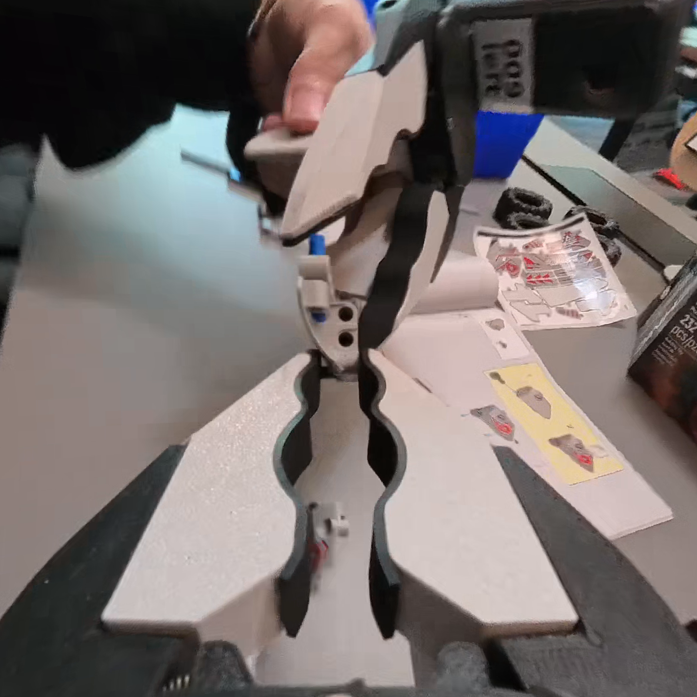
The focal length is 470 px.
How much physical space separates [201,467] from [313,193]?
0.091 meters

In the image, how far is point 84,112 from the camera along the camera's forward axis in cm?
28.4

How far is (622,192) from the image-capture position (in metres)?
0.682

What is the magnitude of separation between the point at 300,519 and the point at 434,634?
0.087 feet

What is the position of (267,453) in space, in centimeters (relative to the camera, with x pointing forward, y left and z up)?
(9.0, 1.6, -2.1)

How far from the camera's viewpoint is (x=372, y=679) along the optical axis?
177 mm

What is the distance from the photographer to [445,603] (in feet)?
0.205

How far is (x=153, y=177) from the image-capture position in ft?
1.515

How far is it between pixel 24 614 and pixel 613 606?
8.0 cm

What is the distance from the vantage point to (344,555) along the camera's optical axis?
215 mm

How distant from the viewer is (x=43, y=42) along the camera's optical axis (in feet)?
0.850

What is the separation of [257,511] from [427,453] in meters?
0.034

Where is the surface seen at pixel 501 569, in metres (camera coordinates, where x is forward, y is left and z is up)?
(0.067, -0.023, -0.033)

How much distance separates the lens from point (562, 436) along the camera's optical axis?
11.86 inches

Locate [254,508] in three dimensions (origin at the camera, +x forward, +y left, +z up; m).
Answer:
(0.077, 0.016, -0.028)

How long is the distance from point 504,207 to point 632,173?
2487 millimetres

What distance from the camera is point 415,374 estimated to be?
0.317 meters
